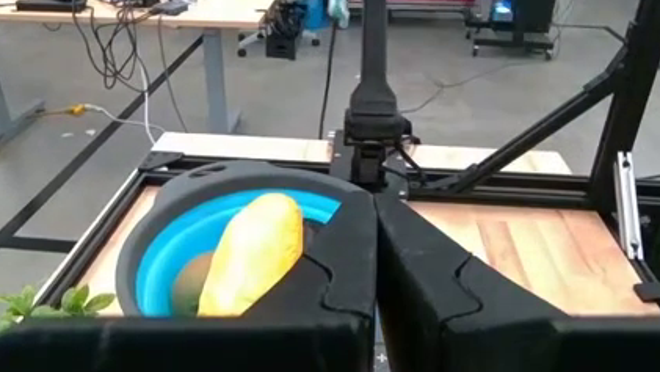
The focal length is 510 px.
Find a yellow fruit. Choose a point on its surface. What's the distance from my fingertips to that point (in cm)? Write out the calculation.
Where the fingertips would meet: pixel (374, 220), depth ≈ 11.0 cm
Yellow fruit: pixel (257, 251), depth ≈ 32.3 cm
Ahead = object depth − fingertip depth = 32.3 − 11.0 = 21.3 cm
Right of the fingertips ≈ -5.4 cm
Down from the fingertips ≈ 5.7 cm
Distance = √(ahead² + right² + down²) = √(21.3² + (-5.4)² + 5.7²) = 22.7 cm
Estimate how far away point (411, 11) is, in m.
4.908
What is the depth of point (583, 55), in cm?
407.7
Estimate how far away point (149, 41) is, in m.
3.923
